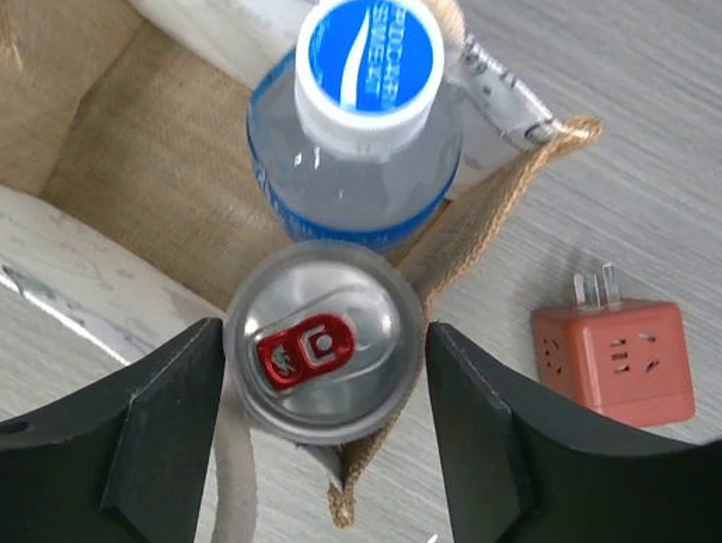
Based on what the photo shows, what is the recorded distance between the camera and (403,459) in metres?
0.313

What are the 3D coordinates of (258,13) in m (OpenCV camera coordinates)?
(-0.038, -0.095, 0.199)

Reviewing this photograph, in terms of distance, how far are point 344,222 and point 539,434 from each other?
0.279ft

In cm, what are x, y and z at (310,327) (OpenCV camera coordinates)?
(-1.3, 1.4, 13.6)

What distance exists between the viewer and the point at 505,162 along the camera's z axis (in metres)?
0.176

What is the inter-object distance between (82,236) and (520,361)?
241 mm

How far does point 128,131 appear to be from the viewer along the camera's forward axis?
0.977 feet

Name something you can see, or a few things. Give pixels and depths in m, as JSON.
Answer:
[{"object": "Pocari Sweat bottle", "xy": [361, 118], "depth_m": 0.105}, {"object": "desk", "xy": [669, 103], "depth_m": 0.321}, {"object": "orange plug cube", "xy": [613, 357], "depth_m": 0.263}, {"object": "canvas bag", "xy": [143, 124], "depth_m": 0.299}, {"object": "can", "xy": [321, 344], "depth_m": 0.137}]

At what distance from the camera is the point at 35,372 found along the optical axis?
0.991ft

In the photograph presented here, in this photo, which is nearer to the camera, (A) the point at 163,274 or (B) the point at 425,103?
(B) the point at 425,103

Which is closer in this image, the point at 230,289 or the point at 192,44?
the point at 192,44

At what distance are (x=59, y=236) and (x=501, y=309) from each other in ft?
0.753

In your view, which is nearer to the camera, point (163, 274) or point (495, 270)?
point (163, 274)

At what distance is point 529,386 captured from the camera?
3.91 inches

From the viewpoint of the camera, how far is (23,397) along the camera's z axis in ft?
0.990

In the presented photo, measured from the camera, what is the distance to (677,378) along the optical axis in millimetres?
262

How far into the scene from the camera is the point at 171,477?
0.331 ft

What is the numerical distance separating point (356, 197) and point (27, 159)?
198 millimetres
